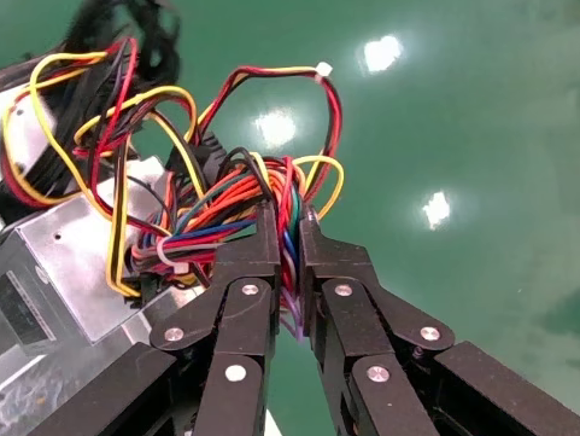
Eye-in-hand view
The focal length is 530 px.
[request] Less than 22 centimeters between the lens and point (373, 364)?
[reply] Yes.
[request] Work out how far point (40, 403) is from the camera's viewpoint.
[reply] Approx. 36.8 centimeters.
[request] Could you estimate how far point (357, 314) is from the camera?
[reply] Approx. 10.8 centimeters.
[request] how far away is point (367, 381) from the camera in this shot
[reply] Approx. 8.8 centimeters.
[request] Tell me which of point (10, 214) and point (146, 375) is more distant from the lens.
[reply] Point (10, 214).
